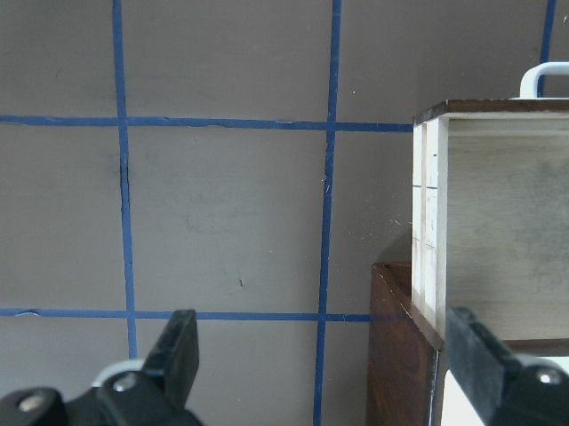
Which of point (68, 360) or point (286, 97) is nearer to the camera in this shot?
point (286, 97)

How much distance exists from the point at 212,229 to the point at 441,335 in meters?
0.284

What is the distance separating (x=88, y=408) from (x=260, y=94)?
416 millimetres

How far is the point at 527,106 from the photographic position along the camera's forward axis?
1.007ft

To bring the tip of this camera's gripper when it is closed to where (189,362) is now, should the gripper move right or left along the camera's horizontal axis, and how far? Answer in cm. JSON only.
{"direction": "left", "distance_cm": 4.4}

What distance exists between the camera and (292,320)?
0.523 m

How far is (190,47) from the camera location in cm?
46.0

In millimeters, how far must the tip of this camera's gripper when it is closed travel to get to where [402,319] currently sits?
250

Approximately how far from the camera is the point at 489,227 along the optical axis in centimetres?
38.3

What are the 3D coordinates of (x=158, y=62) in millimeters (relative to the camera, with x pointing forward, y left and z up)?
(462, 148, 167)

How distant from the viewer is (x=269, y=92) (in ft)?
1.546

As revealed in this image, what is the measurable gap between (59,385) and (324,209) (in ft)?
1.344

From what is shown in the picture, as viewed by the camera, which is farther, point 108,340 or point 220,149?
point 108,340

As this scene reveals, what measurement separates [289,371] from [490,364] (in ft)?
1.514

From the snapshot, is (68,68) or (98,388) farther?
(68,68)

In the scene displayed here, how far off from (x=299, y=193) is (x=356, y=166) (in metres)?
0.075

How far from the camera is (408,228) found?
505 mm

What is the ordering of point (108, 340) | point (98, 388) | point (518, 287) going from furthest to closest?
point (108, 340), point (518, 287), point (98, 388)

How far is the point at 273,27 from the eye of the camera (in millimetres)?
459

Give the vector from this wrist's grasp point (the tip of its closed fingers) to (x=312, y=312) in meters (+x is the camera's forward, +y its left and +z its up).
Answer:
(0.362, -0.015, -0.088)

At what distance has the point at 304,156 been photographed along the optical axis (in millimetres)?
486

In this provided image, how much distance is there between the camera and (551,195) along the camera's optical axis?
38.1cm

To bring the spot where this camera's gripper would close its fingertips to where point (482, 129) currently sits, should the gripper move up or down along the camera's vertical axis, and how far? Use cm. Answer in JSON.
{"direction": "up", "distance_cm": 10.8}

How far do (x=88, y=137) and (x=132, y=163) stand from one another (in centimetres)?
5.7

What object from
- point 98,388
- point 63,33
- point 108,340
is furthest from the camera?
point 108,340

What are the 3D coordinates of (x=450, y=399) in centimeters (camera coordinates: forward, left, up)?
(30.8, -11.8, -14.0)

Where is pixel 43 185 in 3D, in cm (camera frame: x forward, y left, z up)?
(48.5, 29.1, 3.1)
